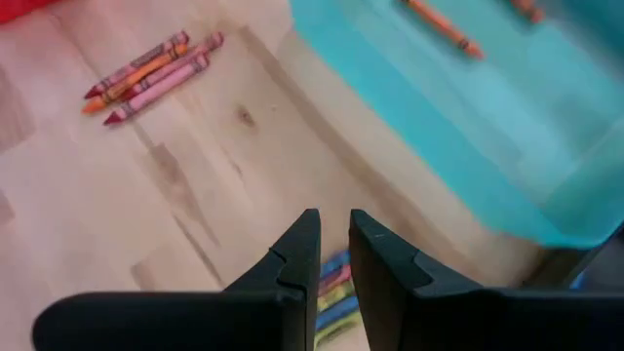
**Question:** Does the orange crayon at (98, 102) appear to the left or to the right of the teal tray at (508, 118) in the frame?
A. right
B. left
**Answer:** B

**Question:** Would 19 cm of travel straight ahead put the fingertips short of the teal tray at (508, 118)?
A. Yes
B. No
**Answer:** B

